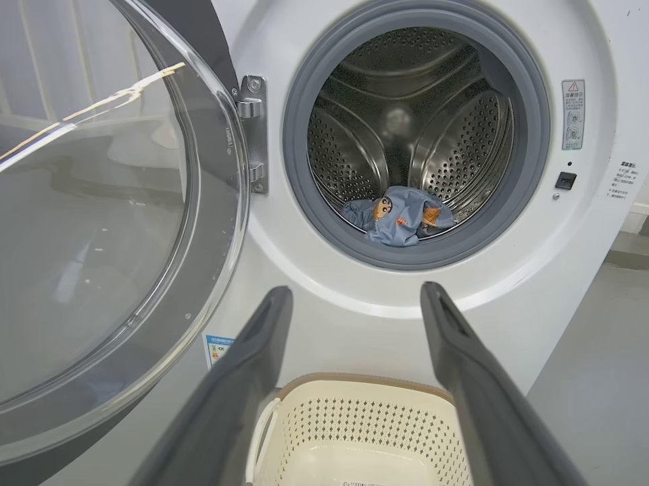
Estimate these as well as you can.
**Question:** If I'm looking through this camera, how far away is the open door at pixel <63, 223>? Answer in mm. Just the number.
**Answer:** 236

**Question:** What's the distance between the basket at pixel <366, 433> and the open door at pixel <63, 223>? Answer in mm. Just the number.
**Answer:** 511

**Question:** For this image, is pixel <418, 65> less than 360 mm away from the camera? True or false?
**Answer:** False.

**Question:** In this image, which is closer: pixel <134, 36> or the basket at pixel <366, 433>?
**Answer:** pixel <134, 36>

**Question:** how about pixel <153, 356>, is it farther than 200 mm from the camera
True or false?
**Answer:** True.

**Question:** Estimate the distance from the camera to pixel <468, 66>. Answer in mm. Just the number.
**Answer:** 586

**Question:** camera to pixel <5, 343> distance pls
Answer in mm. Just the number.
**Answer:** 216

